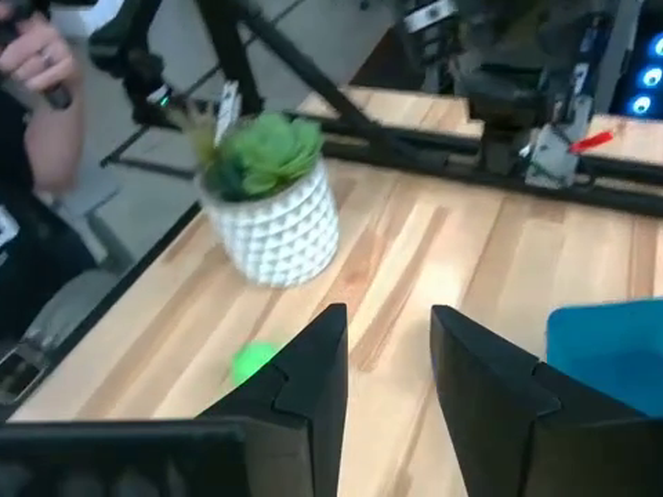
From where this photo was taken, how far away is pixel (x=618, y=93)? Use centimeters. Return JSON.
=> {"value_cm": 162.4}
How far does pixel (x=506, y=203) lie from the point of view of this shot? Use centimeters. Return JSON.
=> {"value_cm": 52.6}
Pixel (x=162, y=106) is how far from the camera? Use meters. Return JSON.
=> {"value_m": 0.781}
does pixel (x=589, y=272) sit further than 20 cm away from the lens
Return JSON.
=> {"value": true}
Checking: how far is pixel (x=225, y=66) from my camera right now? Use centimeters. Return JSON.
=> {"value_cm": 59.7}
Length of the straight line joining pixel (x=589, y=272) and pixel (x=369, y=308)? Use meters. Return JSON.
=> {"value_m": 0.226}
